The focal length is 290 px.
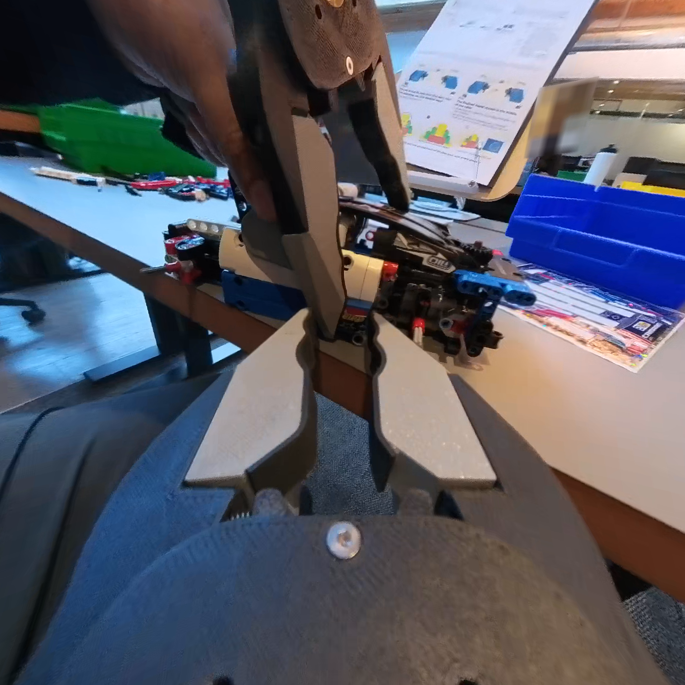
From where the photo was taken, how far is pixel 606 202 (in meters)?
0.52

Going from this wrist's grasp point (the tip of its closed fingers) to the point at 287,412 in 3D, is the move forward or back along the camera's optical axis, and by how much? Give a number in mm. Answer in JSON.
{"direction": "back", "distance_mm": 73}

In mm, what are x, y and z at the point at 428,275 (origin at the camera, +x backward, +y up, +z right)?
(-155, 36, 46)

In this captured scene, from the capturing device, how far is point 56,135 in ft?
1.86

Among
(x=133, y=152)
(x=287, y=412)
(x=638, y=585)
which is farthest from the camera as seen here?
(x=133, y=152)

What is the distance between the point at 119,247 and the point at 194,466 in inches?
10.79

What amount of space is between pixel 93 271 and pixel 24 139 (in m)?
1.28

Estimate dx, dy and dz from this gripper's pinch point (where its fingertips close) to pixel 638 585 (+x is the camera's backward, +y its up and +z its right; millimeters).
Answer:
(-285, -385, 451)

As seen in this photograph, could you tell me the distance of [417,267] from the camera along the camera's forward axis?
0.16 m

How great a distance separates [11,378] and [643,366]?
1.54m

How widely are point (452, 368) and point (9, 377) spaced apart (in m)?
1.45

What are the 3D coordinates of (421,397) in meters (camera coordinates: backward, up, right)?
(-0.085, -0.016, 0.024)

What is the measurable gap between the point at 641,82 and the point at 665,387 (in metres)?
7.12

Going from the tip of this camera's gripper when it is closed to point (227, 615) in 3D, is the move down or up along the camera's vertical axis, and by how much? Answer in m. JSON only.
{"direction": "down", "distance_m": 0.053}

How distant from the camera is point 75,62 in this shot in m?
0.12

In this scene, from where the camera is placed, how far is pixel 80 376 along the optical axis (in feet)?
3.33

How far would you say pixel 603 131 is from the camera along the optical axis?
4.59 meters

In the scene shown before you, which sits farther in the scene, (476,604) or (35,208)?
(35,208)

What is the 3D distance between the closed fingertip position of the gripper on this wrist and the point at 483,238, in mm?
468

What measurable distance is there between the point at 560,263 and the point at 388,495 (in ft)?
2.29

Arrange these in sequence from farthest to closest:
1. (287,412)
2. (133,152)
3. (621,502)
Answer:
(133,152), (621,502), (287,412)

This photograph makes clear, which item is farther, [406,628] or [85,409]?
[85,409]

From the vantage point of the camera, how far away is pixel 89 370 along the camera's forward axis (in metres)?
0.99

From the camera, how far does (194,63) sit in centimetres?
11.1

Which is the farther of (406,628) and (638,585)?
(638,585)

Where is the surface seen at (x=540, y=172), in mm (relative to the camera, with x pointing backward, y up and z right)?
(-1614, 957, 1113)

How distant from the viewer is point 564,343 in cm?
20.8
